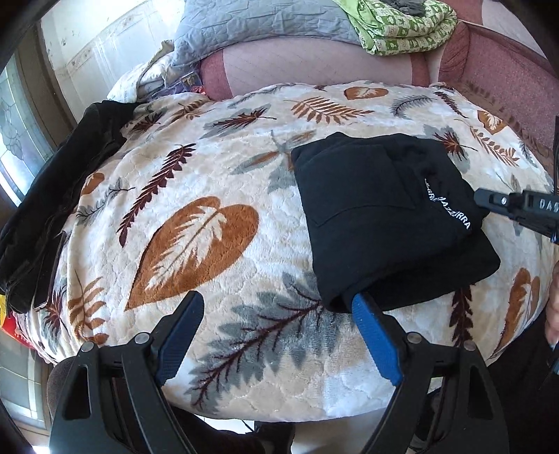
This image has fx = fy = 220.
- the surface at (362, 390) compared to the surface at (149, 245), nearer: the surface at (362, 390)
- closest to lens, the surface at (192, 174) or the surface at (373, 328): the surface at (373, 328)
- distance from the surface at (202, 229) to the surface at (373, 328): 18 cm
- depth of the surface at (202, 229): 21 cm
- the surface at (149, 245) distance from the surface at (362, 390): 24 cm
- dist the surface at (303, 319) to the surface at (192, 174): 25 cm
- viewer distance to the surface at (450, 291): 13 cm
